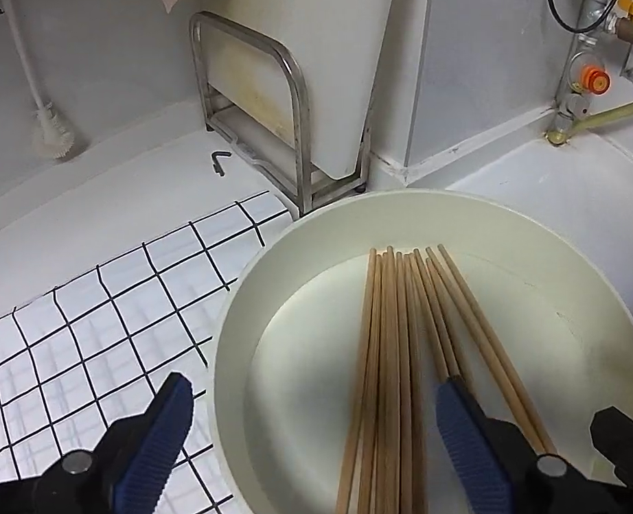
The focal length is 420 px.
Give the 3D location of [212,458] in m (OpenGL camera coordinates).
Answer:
(-0.073, -0.141, -0.264)

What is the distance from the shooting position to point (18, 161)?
15.37 inches

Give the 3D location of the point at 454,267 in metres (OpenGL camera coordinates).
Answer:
(0.114, -0.009, -0.335)

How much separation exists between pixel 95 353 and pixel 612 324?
0.414 m

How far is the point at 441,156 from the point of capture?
414 mm

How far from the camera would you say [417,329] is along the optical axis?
30.1cm

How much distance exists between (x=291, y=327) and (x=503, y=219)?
0.187 meters

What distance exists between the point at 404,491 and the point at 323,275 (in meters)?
0.174

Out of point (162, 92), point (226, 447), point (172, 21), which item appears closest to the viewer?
point (226, 447)

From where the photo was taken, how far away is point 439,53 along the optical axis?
0.317m

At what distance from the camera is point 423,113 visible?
0.358m

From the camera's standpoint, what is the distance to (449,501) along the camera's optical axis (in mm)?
222

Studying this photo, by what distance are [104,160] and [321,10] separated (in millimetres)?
331

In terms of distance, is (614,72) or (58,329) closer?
(58,329)

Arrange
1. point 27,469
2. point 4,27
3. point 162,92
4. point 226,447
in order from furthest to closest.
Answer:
point 162,92, point 4,27, point 27,469, point 226,447

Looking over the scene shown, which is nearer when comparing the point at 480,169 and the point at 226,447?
the point at 226,447

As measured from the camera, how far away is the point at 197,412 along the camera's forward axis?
0.287 m

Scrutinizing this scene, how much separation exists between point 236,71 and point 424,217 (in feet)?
0.792

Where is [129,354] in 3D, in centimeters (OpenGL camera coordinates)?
(-15.3, -7.9, -31.4)

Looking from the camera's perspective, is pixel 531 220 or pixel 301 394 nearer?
pixel 301 394

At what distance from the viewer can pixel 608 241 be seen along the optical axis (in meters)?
0.396

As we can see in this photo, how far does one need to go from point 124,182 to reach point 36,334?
217 mm

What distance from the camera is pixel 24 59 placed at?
32.0 centimetres
